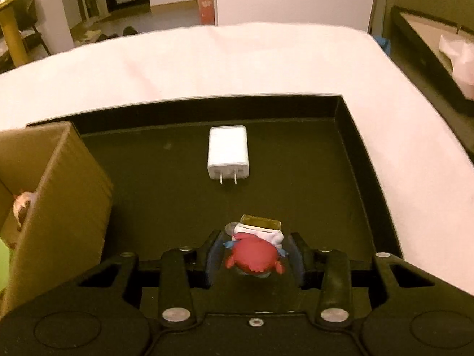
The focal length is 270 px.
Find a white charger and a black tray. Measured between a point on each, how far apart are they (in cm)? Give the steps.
White charger: pixel (227, 142), depth ≈ 24.0 cm
Black tray: pixel (313, 179), depth ≈ 23.8 cm
Gap across the image ≈ 8.4 cm
Depth gap = 24.0 − 23.8 = 0.2 cm
Straight-line distance = √(gap across the image² + depth gap²) = √(8.4² + 0.2²) = 8.4 cm
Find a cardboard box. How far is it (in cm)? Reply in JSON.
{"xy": [59, 241], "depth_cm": 13.0}
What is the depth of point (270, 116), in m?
0.29
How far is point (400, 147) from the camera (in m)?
0.27
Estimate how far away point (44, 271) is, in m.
0.11
